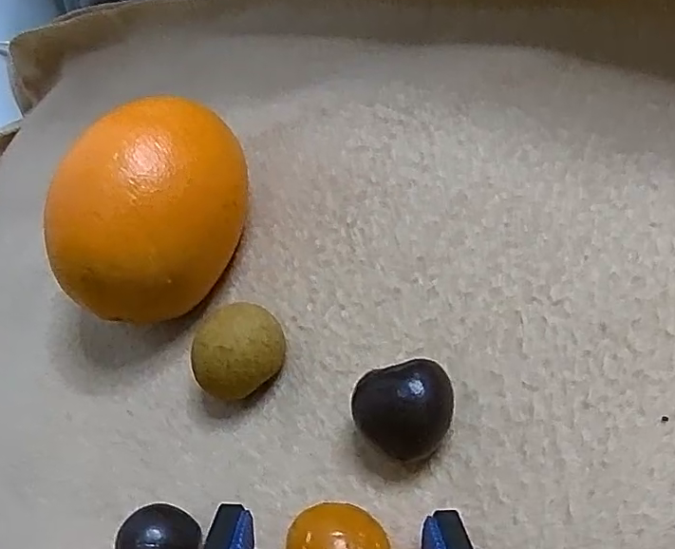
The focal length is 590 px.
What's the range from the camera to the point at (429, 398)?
123mm

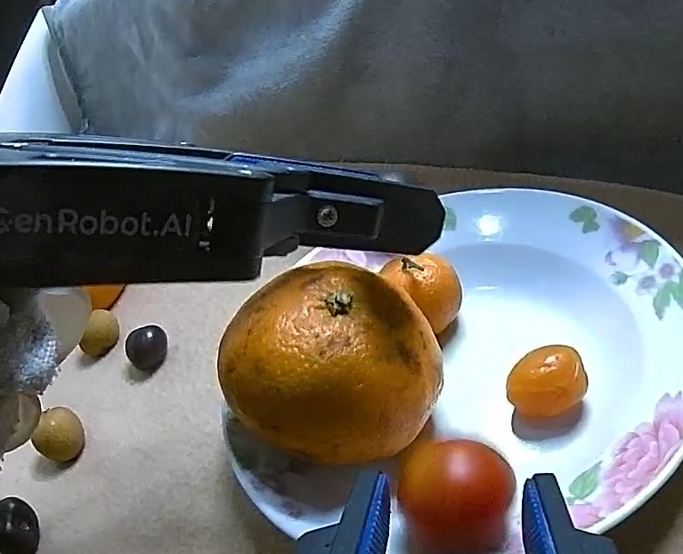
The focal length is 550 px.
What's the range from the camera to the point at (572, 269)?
211mm

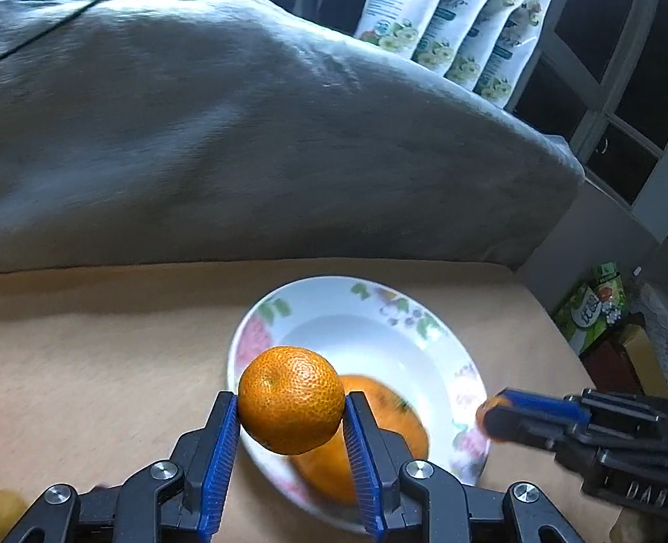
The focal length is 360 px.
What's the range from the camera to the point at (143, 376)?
185mm

